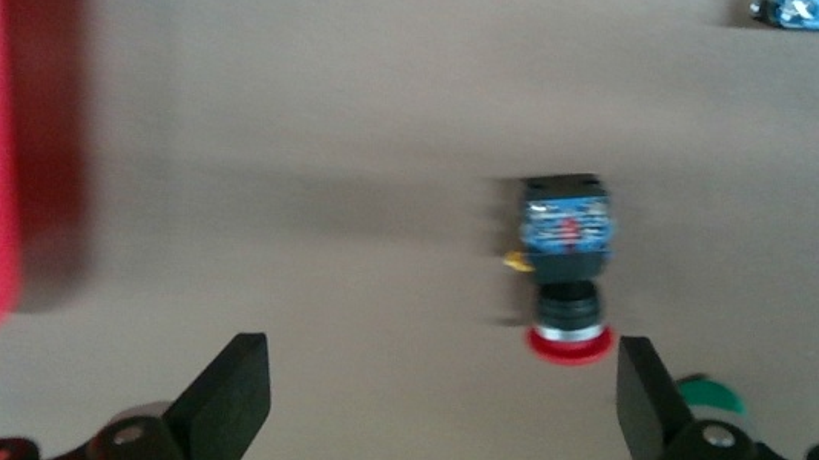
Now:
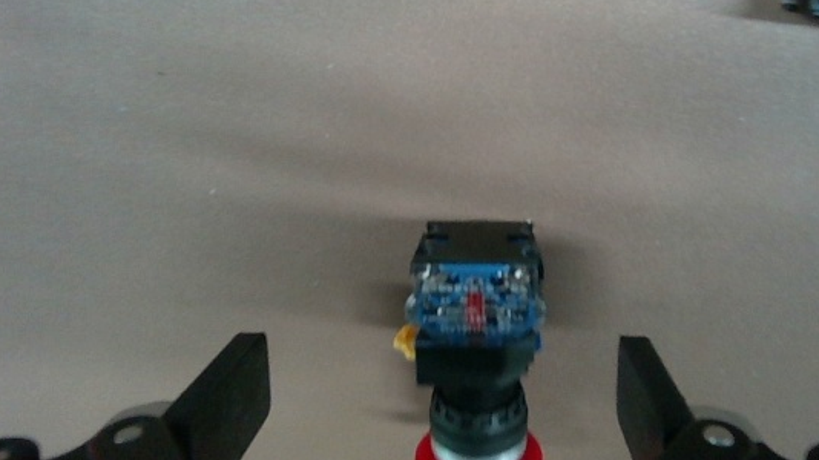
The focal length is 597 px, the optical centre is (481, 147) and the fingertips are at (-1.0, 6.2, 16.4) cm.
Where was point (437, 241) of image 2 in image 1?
[537, 189]
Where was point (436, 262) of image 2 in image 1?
[538, 200]
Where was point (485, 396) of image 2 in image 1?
[576, 288]
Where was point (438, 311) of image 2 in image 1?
[543, 231]
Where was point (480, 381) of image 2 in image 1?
[573, 278]
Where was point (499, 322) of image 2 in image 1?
[585, 236]
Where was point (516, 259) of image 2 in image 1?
[593, 194]
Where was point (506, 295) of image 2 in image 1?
[588, 217]
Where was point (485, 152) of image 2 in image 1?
[560, 126]
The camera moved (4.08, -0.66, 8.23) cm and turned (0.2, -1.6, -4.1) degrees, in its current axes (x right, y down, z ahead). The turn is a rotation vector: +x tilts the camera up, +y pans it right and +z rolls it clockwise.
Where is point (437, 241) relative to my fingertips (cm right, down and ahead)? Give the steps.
Same point in image 1: (537, 189)
Lens distortion: small
Corrected for the turn = (537, 189) rotated by (-0.2, 1.6, 4.1) degrees = (551, 196)
Shift in x = 551 - 437 = 114 px
Pixels from centre = 551 - 481 = 70 px
Depth = (focal length * move right - pixels from centre * move ahead) / shift = (597 * 4.08 - 70 * 8.23) / 114 = (2435.76 - 576.1) / 114 = 1859.66 / 114 = 16.3 cm
Right of the camera = (x - centre x) * depth / focal length = (437 - 481) * 16.3 / 597 = -1.2 cm
Down from the camera = (y - centre y) * depth / focal length = (241 - 147) * 16.3 / 597 = 2.6 cm
From the fingertips = (right, down, depth) - fingertips = (-1.2, 2.6, 16.3) - (-1.0, 6.2, 16.4) = (-0.2, -3.6, -0.1) cm
Between the fingers? no
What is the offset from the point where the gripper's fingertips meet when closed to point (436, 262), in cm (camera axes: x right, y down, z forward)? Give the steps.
Same point in image 1: (538, 200)
Lens distortion: small
Corrected for the turn = (538, 200) rotated by (-0.2, 1.6, 4.1) degrees = (551, 207)
Shift in x = 551 - 436 = 115 px
Pixels from centre = 551 - 481 = 70 px
Depth = (focal length * move right - pixels from centre * move ahead) / shift = (597 * 4.08 - 70 * 8.23) / 115 = (2435.76 - 576.1) / 115 = 1859.66 / 115 = 16.2 cm
Right of the camera = (x - centre x) * depth / focal length = (436 - 481) * 16.2 / 597 = -1.2 cm
Down from the camera = (y - centre y) * depth / focal length = (262 - 147) * 16.2 / 597 = 3.1 cm
From the fingertips = (right, down, depth) - fingertips = (-1.2, 3.1, 16.2) - (-1.0, 6.2, 16.4) = (-0.2, -3.1, -0.2) cm
Between the fingers? no
